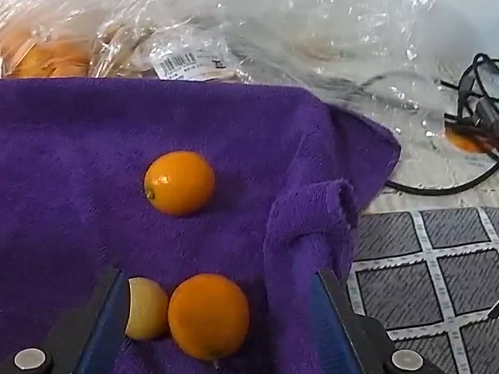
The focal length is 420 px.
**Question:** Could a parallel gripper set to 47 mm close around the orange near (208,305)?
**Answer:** yes

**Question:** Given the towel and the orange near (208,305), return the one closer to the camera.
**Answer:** orange

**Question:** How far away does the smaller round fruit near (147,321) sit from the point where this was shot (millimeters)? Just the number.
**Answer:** 150

